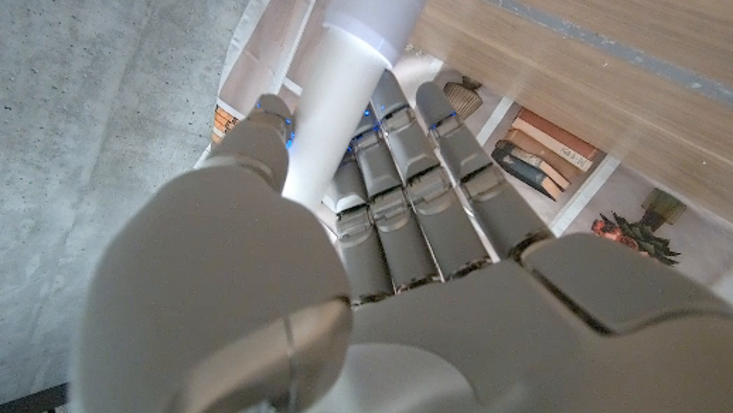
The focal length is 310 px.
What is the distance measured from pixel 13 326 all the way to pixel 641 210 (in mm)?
1544

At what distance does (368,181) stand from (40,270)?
1.231 metres

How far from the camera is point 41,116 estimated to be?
73.0cm

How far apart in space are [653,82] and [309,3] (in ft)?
2.383

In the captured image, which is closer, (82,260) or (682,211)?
(682,211)

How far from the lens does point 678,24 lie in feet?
0.570

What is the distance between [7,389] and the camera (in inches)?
41.88

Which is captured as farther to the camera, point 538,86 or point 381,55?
point 538,86

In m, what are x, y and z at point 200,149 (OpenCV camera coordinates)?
(-0.554, -0.176, 1.070)

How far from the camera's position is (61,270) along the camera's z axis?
3.171ft

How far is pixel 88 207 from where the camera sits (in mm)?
916

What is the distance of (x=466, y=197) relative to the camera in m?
0.115

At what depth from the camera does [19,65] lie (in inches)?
26.02

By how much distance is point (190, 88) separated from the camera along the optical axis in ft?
3.045

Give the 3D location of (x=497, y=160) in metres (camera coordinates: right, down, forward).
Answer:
(0.216, -0.070, 0.511)

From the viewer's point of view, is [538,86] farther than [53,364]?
No

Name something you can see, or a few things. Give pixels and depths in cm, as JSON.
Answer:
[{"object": "pipe", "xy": [348, 71], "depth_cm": 12.1}]

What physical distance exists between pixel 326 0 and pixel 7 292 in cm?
110.9
